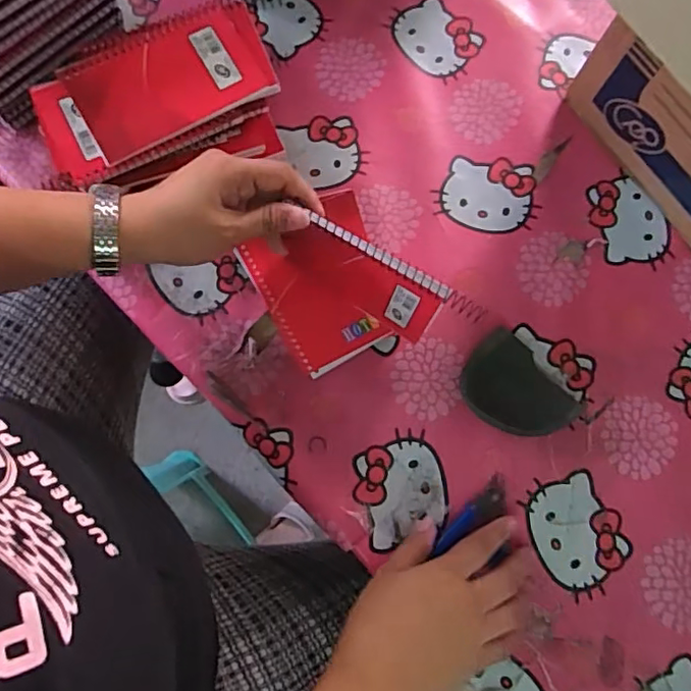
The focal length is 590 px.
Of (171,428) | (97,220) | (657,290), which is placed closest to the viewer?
(97,220)

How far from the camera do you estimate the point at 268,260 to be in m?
0.479

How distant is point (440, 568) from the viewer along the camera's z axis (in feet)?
1.311

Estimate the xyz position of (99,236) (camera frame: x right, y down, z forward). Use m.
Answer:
(-0.157, -0.069, 0.377)

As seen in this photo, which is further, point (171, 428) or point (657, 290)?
point (171, 428)

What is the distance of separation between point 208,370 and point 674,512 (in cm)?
38.8

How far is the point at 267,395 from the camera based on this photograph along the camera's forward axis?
1.553 feet

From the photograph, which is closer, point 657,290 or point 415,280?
point 415,280

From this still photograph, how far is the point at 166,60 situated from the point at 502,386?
357mm

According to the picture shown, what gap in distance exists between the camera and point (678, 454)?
0.483 meters

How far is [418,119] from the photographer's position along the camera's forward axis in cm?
54.2

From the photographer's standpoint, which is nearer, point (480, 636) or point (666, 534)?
point (480, 636)

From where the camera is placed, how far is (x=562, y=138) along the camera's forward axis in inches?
21.32

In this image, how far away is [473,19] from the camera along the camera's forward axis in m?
0.567

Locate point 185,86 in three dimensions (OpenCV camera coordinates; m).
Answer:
(-0.118, -0.192, 0.438)

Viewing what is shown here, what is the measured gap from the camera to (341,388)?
480 mm

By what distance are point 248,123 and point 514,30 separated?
0.955 ft

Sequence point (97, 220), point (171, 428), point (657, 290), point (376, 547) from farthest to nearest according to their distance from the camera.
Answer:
point (171, 428)
point (657, 290)
point (376, 547)
point (97, 220)

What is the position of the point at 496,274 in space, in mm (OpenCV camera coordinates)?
(130, -61, 510)

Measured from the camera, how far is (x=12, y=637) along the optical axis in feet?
0.634

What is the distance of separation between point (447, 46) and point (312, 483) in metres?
0.423

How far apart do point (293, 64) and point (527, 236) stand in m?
0.266

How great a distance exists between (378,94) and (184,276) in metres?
0.247
